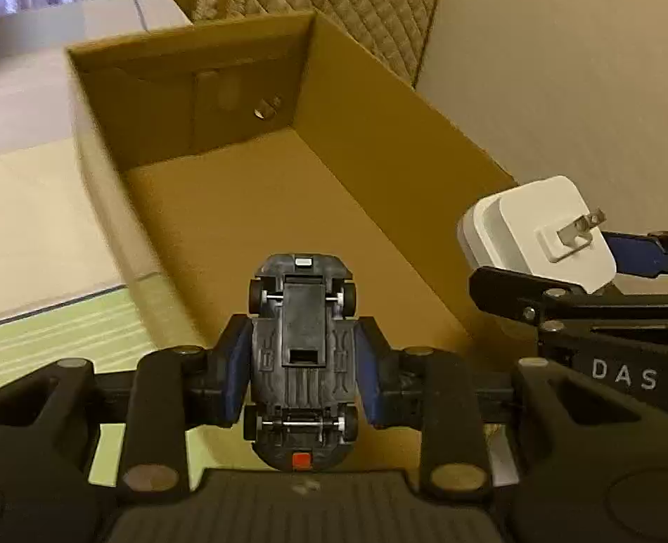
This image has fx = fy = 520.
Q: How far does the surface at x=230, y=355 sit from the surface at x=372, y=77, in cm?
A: 31.8 cm.
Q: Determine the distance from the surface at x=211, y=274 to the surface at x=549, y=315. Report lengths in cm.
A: 27.0 cm.
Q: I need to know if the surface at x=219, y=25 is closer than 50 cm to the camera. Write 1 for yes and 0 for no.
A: 1
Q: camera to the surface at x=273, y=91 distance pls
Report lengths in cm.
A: 44.7 cm.
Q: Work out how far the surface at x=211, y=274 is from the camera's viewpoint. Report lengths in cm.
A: 38.3 cm.
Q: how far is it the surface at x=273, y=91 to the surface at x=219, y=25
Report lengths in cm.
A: 9.7 cm.
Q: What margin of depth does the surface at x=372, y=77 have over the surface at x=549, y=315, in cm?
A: 21.3 cm.
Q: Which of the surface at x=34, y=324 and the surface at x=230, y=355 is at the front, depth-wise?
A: The surface at x=230, y=355.
